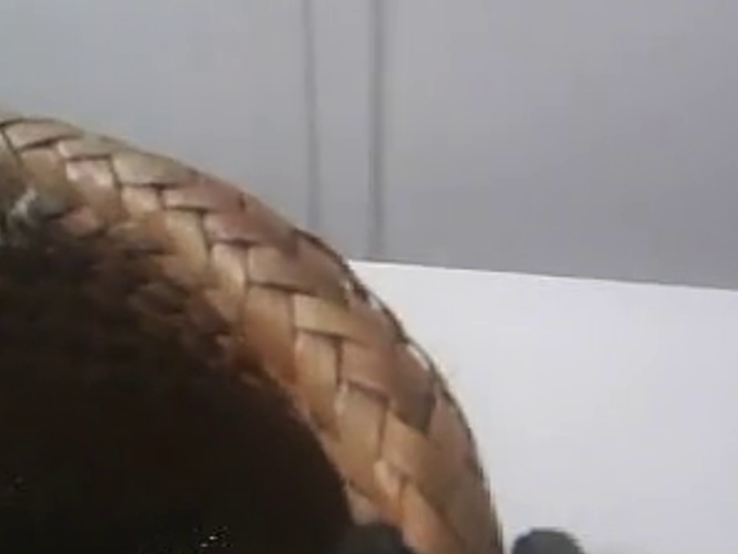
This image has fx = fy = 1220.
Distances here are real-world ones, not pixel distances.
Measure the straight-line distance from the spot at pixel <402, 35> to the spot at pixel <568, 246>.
22.2cm.

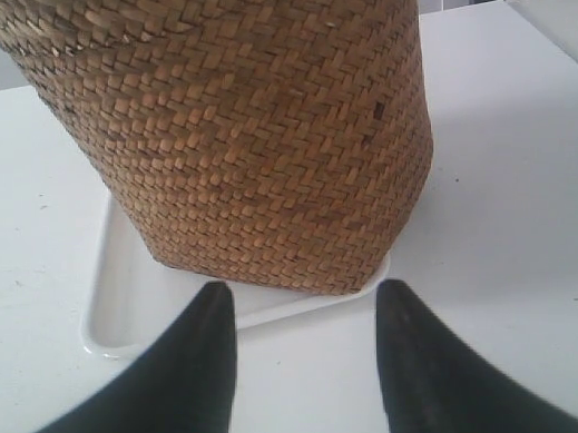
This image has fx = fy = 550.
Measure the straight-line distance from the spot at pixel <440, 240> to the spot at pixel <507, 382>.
28.3cm.

